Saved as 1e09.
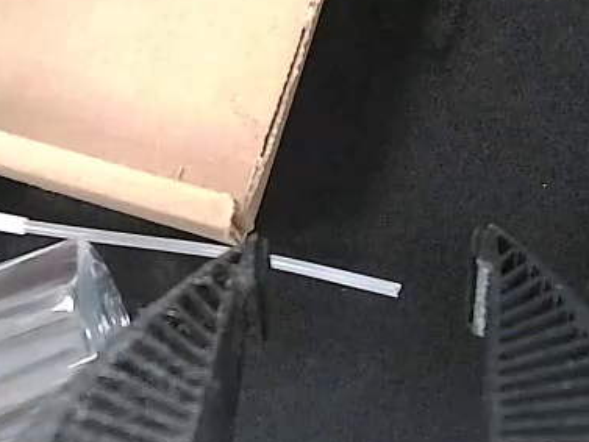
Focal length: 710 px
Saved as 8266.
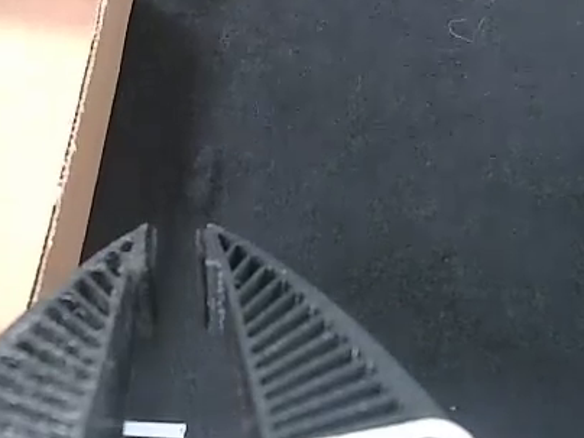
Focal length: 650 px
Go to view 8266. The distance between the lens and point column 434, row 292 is 0.21 m.
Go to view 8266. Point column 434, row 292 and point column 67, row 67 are 0.14 m apart.
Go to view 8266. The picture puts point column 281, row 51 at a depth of 0.23 m.
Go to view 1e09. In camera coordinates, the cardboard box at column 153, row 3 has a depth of 0.19 m.
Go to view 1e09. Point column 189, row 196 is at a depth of 0.14 m.
